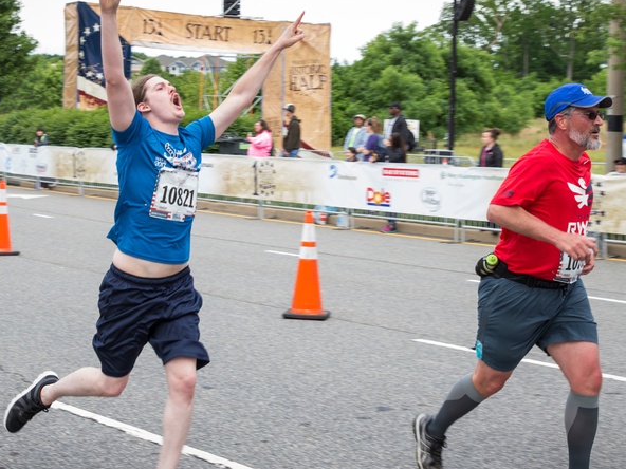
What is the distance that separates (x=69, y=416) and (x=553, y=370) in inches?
134

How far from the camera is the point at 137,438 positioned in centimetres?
525

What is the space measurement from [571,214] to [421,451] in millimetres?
1322

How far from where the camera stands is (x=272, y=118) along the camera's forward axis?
3105 centimetres

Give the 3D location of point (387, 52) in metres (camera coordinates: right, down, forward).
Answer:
(3.74, -9.15, 49.51)

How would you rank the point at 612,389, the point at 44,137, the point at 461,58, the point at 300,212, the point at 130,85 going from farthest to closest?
1. the point at 461,58
2. the point at 44,137
3. the point at 300,212
4. the point at 612,389
5. the point at 130,85

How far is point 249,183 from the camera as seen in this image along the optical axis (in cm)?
1969

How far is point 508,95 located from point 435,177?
46.8 metres

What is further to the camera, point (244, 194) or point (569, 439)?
point (244, 194)

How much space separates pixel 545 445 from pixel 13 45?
38.9m

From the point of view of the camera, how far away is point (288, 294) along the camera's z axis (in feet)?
33.7

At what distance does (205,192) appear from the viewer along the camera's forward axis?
2103 cm

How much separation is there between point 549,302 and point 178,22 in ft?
84.2

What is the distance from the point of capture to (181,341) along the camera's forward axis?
422 cm

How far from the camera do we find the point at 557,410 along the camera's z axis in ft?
19.5

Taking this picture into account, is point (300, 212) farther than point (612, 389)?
Yes

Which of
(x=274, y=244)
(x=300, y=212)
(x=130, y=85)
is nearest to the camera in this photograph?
(x=130, y=85)

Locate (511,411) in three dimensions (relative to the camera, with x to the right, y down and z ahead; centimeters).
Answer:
(120, 107, 591)

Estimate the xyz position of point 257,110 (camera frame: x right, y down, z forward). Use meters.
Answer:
(-2.07, -4.64, 36.89)

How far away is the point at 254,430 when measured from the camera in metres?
5.43

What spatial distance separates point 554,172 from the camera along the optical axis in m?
4.20

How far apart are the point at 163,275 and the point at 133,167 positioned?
48 centimetres

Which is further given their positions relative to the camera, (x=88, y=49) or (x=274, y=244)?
(x=88, y=49)
